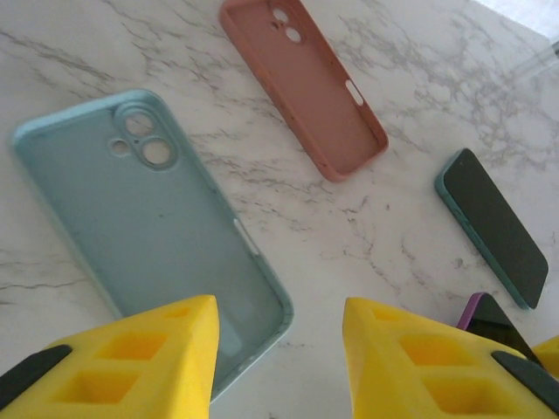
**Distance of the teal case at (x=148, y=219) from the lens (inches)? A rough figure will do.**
Roughly 7in.

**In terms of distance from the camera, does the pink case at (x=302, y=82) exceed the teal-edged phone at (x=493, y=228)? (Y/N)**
N

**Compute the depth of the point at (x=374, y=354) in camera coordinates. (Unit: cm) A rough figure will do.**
Close to 7cm.

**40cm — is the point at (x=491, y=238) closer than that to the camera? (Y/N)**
Y

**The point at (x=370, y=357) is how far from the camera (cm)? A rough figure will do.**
Looks like 7cm.

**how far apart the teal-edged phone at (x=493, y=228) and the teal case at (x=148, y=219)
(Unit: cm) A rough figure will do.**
That's roughly 29cm.

